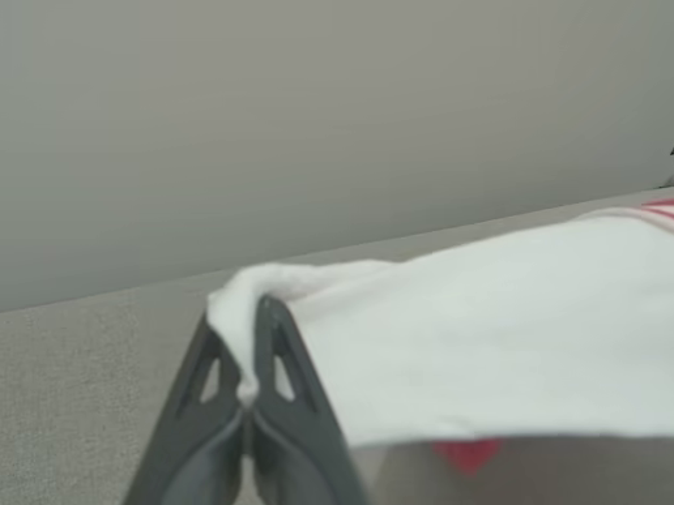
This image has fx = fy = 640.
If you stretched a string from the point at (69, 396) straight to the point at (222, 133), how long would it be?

36.8 cm

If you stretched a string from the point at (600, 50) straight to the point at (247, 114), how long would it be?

44.0 cm

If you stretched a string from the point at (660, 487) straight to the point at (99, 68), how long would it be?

57.9 cm

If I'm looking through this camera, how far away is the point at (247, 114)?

70.4 cm

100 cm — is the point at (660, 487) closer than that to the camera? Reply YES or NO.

YES

